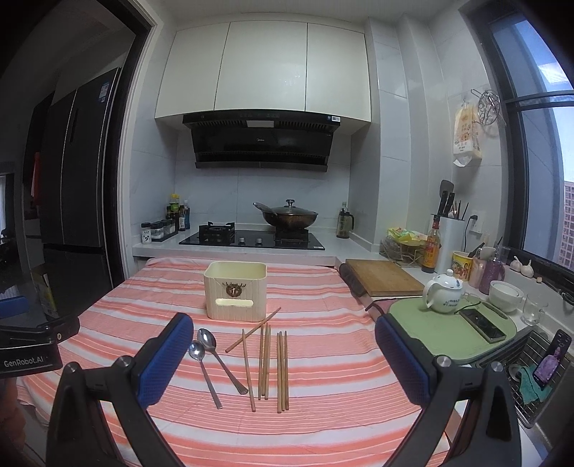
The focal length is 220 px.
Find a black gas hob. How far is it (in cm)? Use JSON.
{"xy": [212, 234], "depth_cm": 119.3}
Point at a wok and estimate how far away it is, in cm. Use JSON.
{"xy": [291, 218], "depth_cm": 112.8}
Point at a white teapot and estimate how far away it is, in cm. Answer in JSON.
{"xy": [443, 292], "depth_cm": 43.3}
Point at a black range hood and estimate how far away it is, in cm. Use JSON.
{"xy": [228, 138], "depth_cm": 120.5}
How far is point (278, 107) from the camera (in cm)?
100.3
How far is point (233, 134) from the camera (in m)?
1.19
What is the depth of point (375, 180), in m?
1.06
